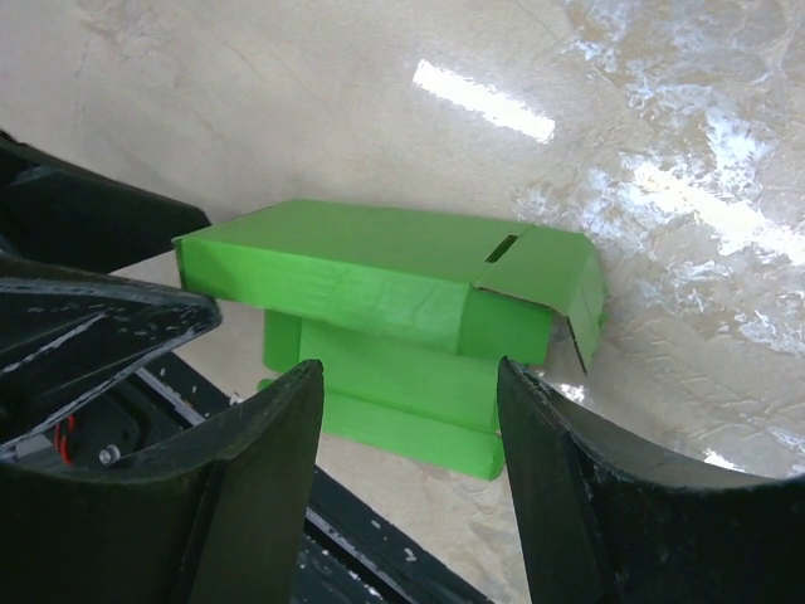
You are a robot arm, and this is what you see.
To be level with the cardboard box at pixel (409, 301), the gripper must still advance 2.3 cm.
